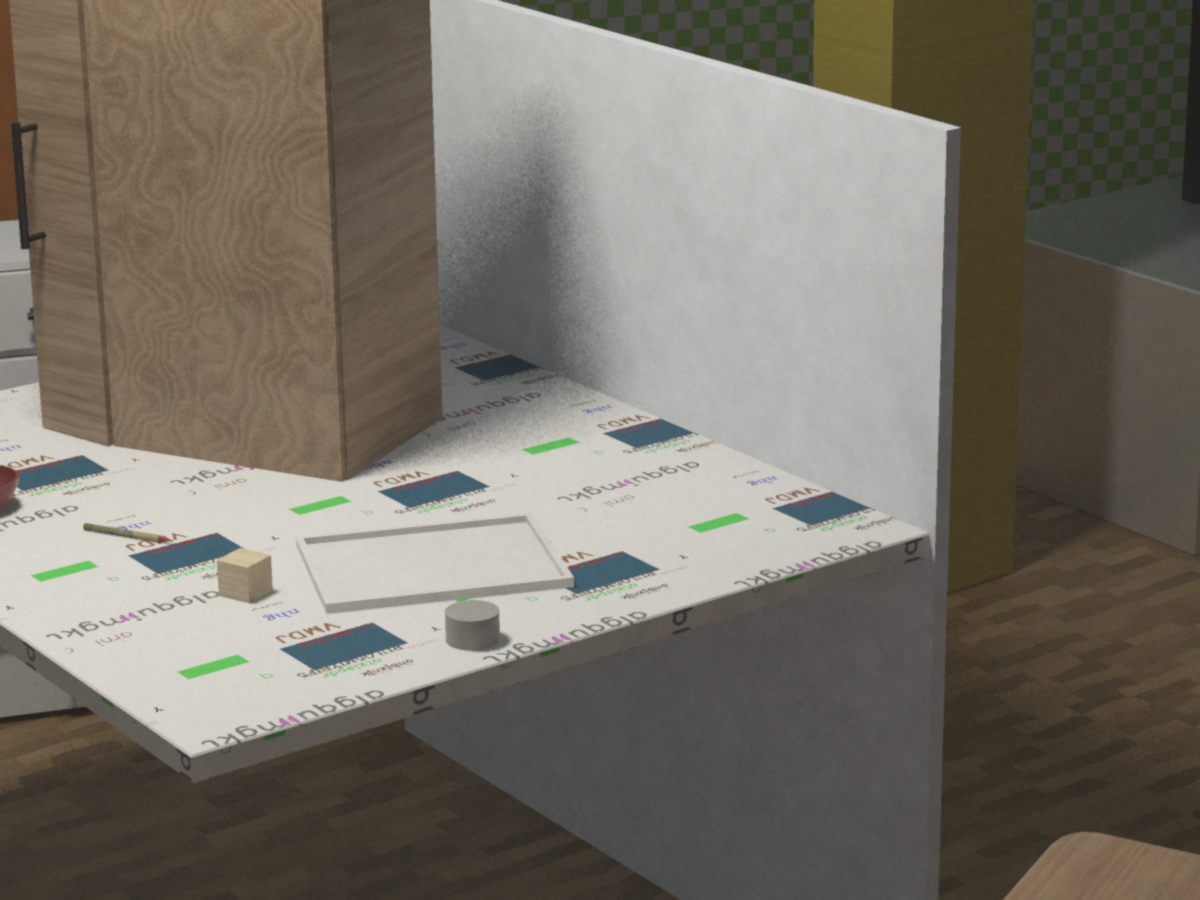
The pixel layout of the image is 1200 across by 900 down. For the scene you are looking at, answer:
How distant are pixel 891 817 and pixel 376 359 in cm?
80.1

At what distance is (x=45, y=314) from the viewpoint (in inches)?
145.16

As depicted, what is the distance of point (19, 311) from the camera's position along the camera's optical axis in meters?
4.41

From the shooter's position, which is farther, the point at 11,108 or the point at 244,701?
the point at 11,108

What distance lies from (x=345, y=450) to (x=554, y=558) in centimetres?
37.2

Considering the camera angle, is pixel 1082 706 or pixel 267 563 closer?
pixel 267 563

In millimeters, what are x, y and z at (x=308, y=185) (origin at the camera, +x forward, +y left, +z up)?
(3452, 328, 297)

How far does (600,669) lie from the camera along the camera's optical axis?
3.99 metres

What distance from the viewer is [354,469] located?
357.7cm

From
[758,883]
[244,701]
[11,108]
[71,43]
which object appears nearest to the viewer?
[244,701]

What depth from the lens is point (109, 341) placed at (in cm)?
363.9

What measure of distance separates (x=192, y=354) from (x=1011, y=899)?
1202 mm

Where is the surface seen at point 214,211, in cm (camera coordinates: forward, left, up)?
(351.7, 44.1, 27.3)

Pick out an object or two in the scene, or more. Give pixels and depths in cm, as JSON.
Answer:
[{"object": "pen", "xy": [125, 533], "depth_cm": 340.0}, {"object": "cylinder", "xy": [472, 625], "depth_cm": 308.8}]

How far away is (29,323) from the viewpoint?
4.42m

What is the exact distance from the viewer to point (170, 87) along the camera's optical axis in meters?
3.49

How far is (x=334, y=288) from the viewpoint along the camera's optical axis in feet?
11.43

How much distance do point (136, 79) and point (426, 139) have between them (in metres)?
0.35
